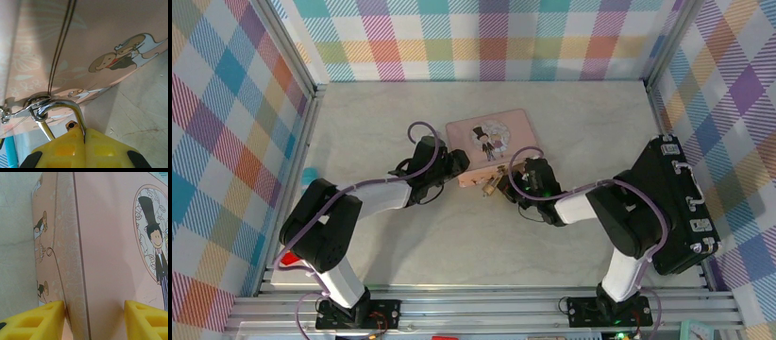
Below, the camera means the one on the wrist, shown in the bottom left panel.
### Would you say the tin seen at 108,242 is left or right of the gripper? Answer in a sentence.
The side of the gripper that the tin seen at 108,242 is on is the right.

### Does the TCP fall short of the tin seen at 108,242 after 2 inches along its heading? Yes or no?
No.

